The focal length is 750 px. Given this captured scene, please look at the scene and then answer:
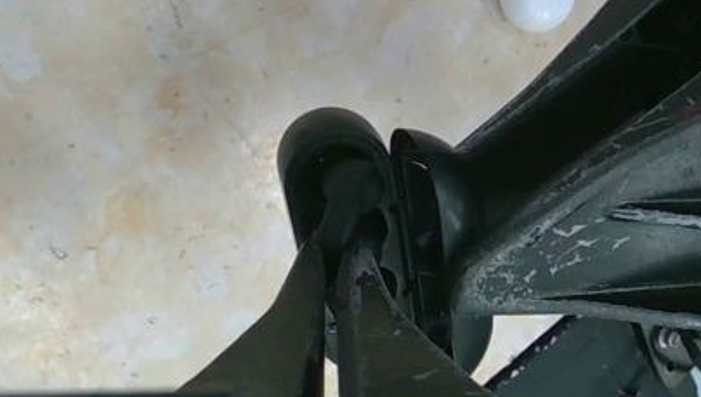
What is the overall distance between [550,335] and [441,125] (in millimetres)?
140

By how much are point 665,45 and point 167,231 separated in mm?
199

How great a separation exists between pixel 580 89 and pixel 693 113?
1.12 inches

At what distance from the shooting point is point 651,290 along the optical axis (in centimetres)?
16.4

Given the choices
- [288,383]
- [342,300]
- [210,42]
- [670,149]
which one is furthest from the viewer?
[210,42]

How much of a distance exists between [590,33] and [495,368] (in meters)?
0.26

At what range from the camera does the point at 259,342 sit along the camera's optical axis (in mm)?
97

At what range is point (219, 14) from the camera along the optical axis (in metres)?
0.29

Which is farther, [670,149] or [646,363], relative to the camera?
[646,363]

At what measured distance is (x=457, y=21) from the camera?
0.35 metres

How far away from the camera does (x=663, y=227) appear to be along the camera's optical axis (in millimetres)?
157

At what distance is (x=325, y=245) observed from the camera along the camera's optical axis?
14.2 centimetres

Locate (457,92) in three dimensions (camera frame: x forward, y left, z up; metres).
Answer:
(0.356, -0.051, 0.051)

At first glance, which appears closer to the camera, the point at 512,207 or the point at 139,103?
the point at 512,207

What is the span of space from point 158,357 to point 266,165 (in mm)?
89

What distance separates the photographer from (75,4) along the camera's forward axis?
0.874 feet

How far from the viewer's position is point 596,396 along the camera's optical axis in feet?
1.43

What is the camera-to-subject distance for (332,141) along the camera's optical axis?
0.15m

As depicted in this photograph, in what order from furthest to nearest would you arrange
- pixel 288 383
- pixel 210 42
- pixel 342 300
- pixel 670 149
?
pixel 210 42, pixel 670 149, pixel 342 300, pixel 288 383

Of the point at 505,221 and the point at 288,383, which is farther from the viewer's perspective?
the point at 505,221

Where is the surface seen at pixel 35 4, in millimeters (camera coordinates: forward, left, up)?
(260, 111, 69)

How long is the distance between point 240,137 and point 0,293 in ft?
0.35

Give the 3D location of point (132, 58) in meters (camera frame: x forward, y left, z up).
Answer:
(0.280, 0.082, 0.053)
